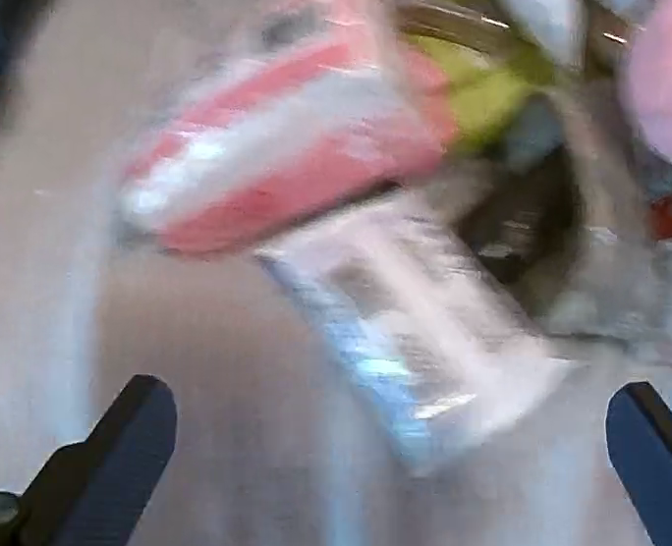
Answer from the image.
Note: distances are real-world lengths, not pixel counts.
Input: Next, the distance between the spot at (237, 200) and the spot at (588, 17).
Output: around 6.4 inches
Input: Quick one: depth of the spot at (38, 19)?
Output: around 14.6 inches
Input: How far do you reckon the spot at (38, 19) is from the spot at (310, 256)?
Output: around 11.8 inches
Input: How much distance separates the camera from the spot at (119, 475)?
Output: around 3.6 inches
